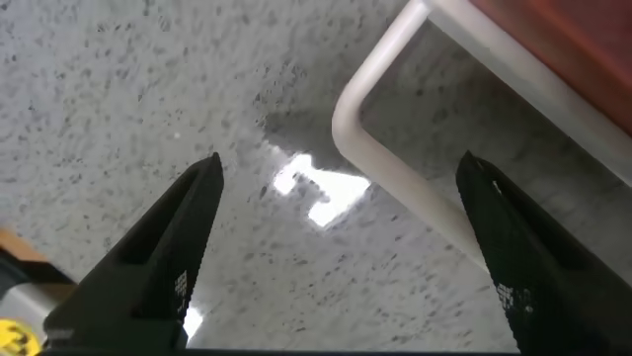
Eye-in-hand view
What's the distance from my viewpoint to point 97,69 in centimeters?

~16.0 centimetres

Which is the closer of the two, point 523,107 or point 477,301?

Point 523,107

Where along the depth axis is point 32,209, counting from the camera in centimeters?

~20.7 centimetres

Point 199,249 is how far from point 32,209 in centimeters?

~18.0 centimetres

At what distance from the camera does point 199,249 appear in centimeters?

~10.4 centimetres

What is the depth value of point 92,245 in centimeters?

~20.8 centimetres

